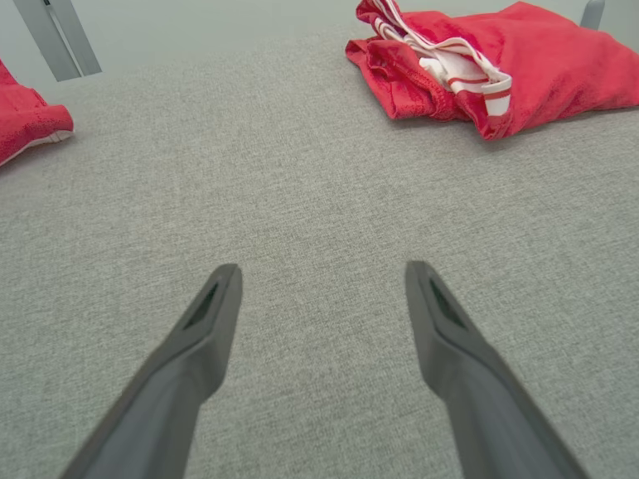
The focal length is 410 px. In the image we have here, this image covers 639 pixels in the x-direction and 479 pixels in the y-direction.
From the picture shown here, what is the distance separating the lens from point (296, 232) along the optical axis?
208mm

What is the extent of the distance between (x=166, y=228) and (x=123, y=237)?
0.023 meters

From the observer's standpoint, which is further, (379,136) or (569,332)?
(379,136)

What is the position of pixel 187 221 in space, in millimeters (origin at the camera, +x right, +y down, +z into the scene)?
(-70, -9, 216)

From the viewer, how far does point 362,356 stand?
0.165 m

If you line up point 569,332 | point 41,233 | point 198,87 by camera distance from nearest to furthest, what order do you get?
point 569,332, point 41,233, point 198,87

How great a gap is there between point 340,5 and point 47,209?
654 millimetres

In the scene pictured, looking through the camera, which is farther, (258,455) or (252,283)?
(252,283)

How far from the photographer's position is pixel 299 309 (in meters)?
0.179

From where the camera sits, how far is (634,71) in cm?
27.8

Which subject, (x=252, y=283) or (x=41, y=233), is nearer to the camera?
(x=252, y=283)

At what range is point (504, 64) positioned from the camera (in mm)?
262

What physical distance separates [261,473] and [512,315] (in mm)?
118

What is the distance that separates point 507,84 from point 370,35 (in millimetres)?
220

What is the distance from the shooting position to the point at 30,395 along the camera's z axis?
0.158m

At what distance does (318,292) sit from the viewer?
0.185 meters

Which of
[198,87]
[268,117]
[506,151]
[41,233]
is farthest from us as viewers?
[198,87]

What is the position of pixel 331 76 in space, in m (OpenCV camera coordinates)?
(0.010, -0.129, 0.325)

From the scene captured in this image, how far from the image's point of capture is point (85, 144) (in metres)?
0.276

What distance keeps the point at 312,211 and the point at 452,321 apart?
5.36 inches

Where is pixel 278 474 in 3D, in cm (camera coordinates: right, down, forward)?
(-1.4, 8.3, 14.2)

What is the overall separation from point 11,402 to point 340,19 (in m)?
0.752

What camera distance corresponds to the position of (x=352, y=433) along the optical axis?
0.149m
